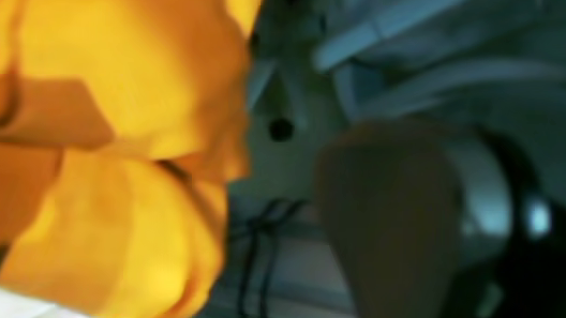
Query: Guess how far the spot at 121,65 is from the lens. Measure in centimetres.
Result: 16.8 cm
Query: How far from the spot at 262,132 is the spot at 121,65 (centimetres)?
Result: 160.9 cm
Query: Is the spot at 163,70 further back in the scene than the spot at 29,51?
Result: yes
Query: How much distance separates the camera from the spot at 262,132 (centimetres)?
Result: 177.7 cm
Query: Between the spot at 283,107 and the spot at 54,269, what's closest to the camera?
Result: the spot at 54,269
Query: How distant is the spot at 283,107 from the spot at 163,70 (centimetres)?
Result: 166.3 cm
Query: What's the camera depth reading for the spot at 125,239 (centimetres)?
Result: 18.5 cm
